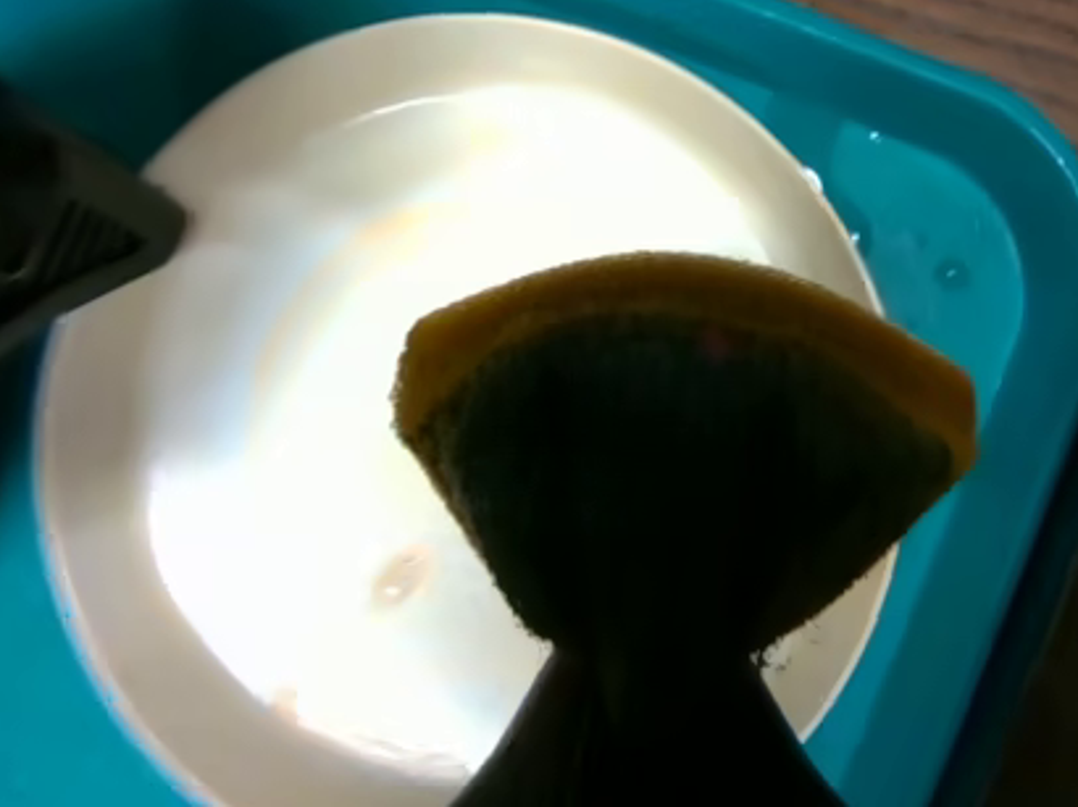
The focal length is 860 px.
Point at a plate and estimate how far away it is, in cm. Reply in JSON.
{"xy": [458, 151], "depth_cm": 20.2}
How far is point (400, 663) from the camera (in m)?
0.202
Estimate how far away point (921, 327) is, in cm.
19.9
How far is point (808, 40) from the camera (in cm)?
19.3
